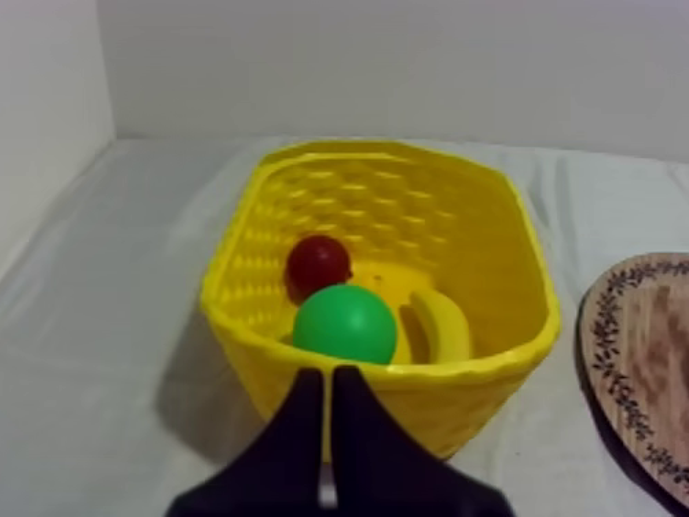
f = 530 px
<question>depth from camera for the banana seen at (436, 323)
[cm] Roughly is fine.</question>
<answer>Depth: 37 centimetres.</answer>
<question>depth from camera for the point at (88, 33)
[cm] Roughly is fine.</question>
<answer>Depth: 58 centimetres.</answer>
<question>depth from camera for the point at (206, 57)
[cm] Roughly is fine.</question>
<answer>Depth: 63 centimetres.</answer>
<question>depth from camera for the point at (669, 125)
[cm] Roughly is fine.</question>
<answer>Depth: 62 centimetres.</answer>
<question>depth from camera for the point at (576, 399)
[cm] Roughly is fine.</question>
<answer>Depth: 34 centimetres.</answer>
